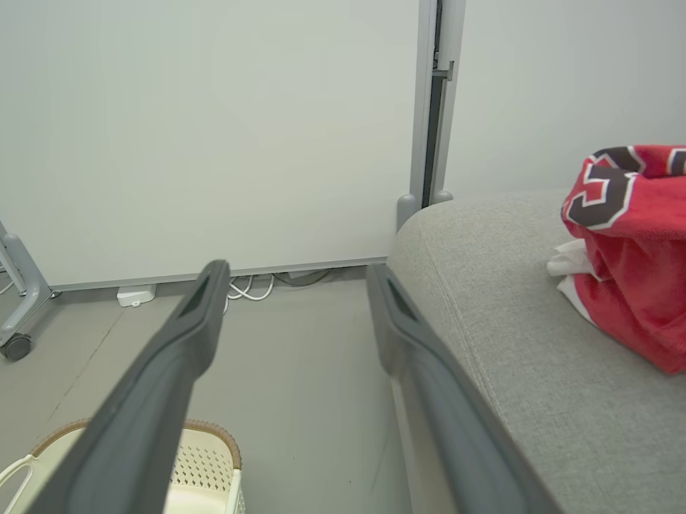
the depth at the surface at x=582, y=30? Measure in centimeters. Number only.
63.3

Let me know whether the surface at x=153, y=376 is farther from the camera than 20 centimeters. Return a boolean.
False

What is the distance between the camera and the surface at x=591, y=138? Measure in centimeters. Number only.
75.5

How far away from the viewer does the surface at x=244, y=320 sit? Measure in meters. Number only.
0.821

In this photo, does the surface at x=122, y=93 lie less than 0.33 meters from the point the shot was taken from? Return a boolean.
False

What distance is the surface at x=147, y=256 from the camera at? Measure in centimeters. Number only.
81.5

